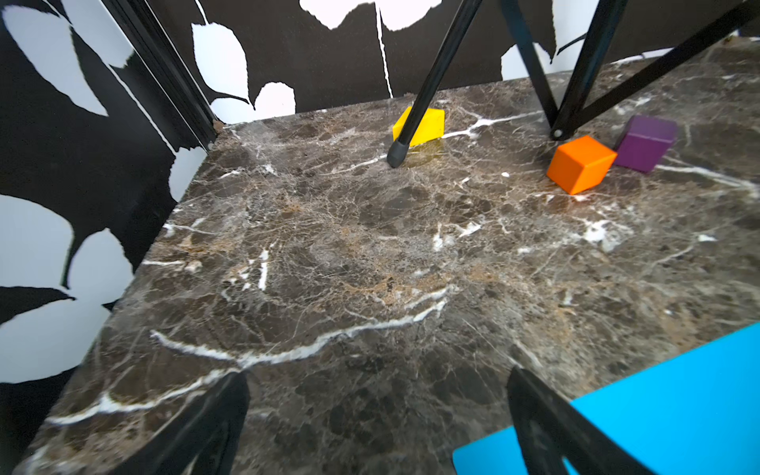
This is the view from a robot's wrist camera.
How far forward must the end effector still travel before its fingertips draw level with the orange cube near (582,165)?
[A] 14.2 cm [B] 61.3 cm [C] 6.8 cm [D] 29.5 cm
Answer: [A]
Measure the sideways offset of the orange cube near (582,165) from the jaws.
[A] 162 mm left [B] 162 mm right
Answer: [B]
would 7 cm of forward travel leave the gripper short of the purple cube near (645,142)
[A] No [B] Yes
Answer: [B]
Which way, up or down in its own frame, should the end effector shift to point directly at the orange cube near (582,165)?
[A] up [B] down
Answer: [A]
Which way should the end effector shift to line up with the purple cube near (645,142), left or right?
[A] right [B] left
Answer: [A]
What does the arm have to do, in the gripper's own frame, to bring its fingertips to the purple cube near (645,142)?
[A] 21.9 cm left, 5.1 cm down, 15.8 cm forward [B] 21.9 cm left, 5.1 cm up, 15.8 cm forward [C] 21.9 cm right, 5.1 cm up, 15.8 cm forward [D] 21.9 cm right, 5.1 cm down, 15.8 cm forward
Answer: [C]
